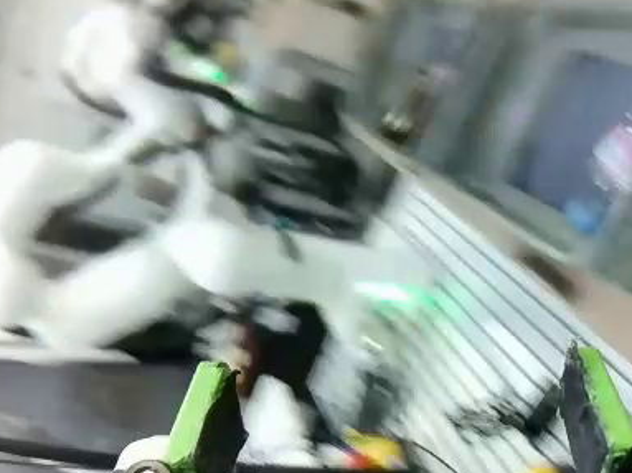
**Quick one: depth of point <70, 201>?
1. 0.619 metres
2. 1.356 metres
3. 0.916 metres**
3

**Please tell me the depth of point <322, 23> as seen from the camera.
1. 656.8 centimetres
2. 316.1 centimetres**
2

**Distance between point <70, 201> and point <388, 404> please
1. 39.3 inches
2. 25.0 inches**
2

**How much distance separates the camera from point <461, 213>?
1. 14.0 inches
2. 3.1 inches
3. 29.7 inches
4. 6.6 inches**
3

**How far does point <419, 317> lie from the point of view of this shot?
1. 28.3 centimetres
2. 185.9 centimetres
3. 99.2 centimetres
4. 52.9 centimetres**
3

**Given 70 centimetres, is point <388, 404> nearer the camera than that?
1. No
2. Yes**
1

